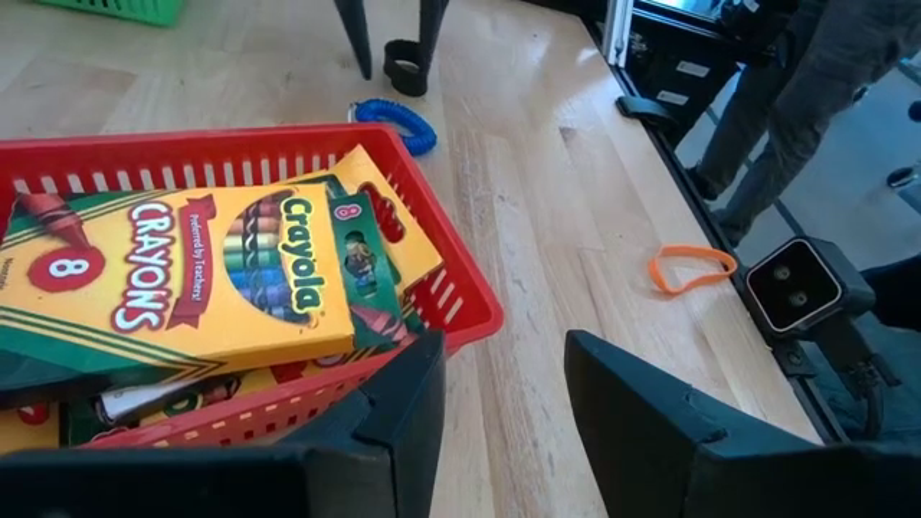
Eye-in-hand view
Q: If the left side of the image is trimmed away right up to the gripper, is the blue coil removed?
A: yes
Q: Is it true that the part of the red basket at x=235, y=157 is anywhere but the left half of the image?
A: no
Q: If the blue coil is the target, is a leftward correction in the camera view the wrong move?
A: no
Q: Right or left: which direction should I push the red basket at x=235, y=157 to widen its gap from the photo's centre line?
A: left
